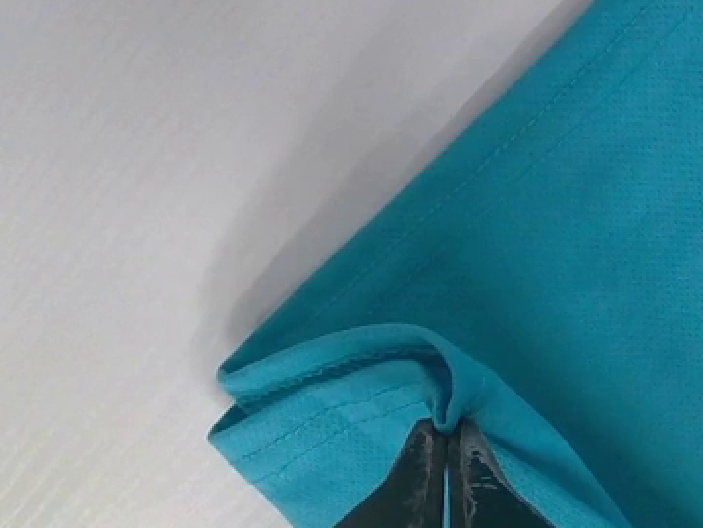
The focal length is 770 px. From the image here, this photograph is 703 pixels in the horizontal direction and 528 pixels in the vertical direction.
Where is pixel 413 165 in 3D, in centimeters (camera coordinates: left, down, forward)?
(-1.6, -2.5, 19.3)

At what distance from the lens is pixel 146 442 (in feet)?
0.698

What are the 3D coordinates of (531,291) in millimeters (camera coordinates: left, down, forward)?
(-45, 7, 189)

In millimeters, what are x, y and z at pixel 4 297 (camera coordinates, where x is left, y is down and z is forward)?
(91, 9, 214)

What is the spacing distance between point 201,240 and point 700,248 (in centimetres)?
12.7

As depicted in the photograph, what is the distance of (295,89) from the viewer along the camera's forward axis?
195 millimetres

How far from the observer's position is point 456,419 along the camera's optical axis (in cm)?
15.5

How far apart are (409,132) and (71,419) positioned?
12.0 centimetres

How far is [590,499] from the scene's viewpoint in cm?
18.1

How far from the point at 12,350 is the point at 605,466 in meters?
0.162

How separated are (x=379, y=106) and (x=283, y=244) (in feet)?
0.139

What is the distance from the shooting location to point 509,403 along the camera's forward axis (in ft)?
0.580

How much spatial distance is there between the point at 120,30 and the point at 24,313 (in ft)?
0.255

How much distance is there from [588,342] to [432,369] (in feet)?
0.138

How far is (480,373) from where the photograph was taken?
172 millimetres

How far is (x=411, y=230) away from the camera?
19.3 centimetres

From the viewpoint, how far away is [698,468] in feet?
0.611

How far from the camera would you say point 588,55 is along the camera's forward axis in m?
0.183
